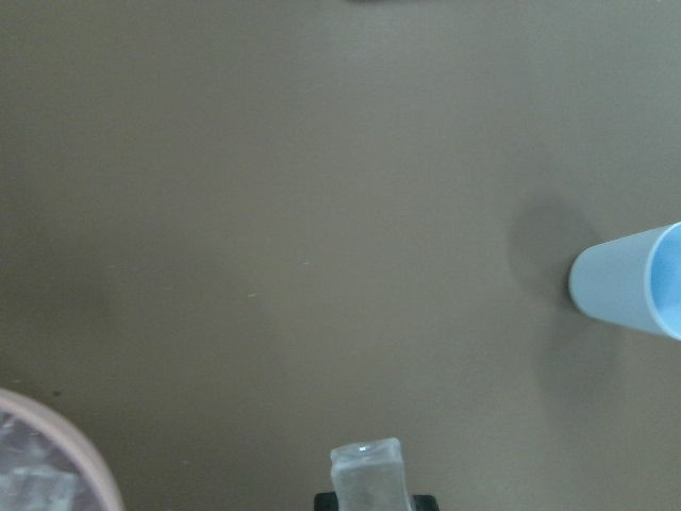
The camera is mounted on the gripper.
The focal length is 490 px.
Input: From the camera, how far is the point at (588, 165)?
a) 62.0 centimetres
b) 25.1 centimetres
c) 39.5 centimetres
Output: c)
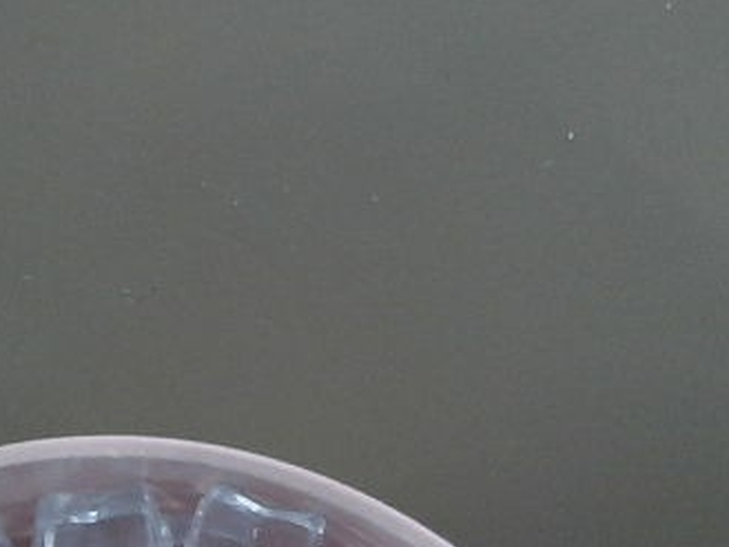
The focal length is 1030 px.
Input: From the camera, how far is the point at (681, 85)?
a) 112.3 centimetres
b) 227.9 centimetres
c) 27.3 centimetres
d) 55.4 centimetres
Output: c)
